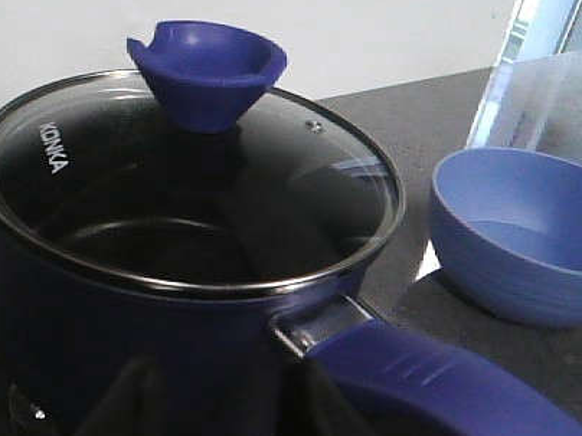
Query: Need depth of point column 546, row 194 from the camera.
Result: About 0.523 m from the camera.
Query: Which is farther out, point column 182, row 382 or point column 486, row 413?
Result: Point column 182, row 382 is further.
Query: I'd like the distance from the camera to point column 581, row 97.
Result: About 0.826 m.
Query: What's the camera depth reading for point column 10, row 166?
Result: Approximately 0.255 m.
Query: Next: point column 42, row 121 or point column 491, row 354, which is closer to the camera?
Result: That would be point column 42, row 121.
